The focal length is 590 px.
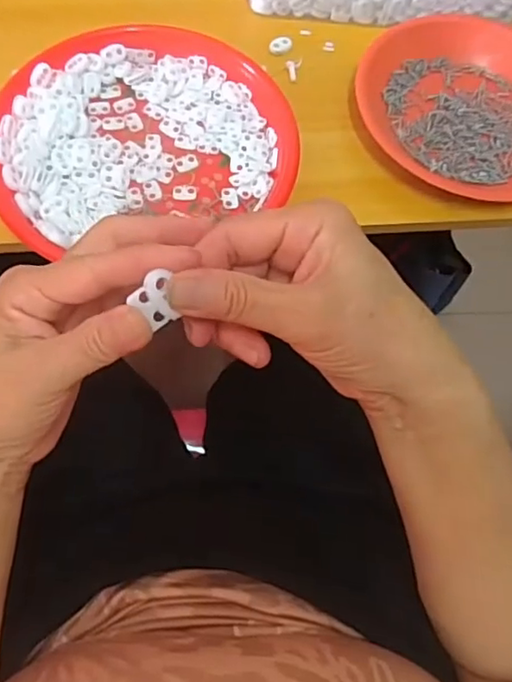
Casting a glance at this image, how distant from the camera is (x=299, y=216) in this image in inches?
9.70

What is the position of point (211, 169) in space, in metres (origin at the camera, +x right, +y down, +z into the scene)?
(-0.036, -0.140, 0.463)

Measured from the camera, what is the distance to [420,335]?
241 mm

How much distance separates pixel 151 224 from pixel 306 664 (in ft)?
0.73

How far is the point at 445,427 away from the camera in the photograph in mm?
266

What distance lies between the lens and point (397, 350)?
239 mm

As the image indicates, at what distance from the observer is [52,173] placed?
1.421ft

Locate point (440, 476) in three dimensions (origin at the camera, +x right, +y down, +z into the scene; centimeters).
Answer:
(8.3, 5.9, 28.6)

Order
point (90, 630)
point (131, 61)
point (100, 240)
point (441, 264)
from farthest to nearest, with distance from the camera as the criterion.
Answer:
point (441, 264) > point (131, 61) > point (90, 630) > point (100, 240)

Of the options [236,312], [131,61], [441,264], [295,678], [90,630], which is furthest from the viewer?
[441,264]

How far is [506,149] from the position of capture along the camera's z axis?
0.50m

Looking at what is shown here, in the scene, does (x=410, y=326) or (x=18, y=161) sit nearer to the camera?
(x=410, y=326)

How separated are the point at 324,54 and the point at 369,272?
1.192ft

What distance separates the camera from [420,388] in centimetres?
25.9

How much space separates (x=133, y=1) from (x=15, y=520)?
1.622ft

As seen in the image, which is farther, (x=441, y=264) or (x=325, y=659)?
(x=441, y=264)

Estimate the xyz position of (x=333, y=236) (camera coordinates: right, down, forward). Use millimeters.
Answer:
(31, -44, 242)

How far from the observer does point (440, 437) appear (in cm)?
27.1

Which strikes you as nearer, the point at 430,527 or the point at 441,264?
the point at 430,527

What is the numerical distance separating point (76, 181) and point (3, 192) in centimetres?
5.5

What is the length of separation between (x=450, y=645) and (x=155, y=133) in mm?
401

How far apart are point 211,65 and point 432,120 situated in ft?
0.64

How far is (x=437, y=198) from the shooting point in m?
0.48
